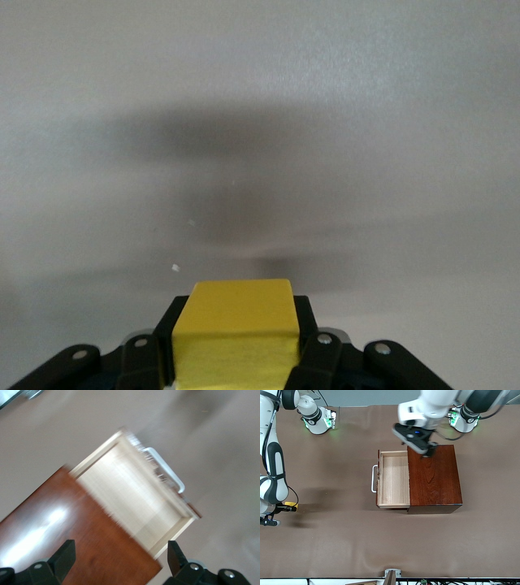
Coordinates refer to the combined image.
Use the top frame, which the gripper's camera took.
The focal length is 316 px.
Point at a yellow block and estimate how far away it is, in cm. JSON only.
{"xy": [234, 332], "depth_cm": 12.2}
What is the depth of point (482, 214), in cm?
18.8
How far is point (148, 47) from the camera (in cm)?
17.2
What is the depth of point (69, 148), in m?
0.19
